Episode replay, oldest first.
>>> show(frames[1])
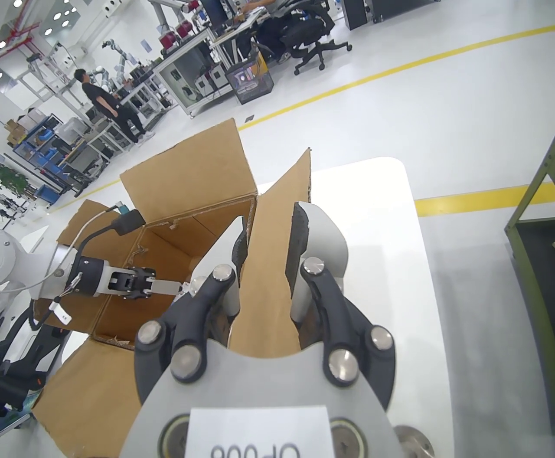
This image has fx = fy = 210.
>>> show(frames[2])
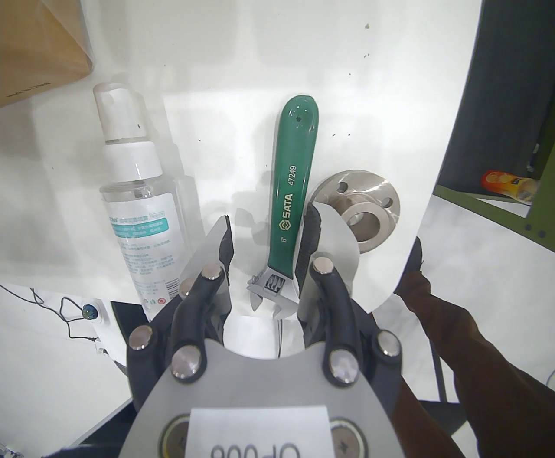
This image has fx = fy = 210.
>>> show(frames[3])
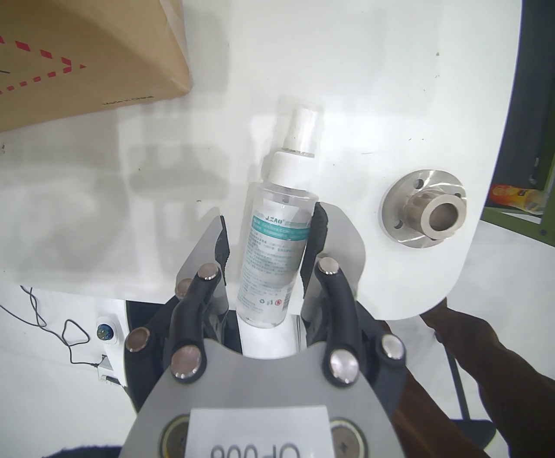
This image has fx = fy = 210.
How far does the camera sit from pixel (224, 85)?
0.13 m
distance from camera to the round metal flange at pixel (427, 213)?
0.12 m
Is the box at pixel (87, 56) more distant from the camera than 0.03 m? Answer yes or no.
yes
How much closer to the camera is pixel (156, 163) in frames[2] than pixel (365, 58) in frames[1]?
1.91 m
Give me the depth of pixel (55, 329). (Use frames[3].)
0.96 m
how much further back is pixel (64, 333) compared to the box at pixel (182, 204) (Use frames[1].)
1.22 m
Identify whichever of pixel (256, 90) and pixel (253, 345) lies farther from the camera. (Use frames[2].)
pixel (253, 345)
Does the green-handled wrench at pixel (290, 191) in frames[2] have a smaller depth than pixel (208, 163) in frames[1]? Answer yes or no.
yes
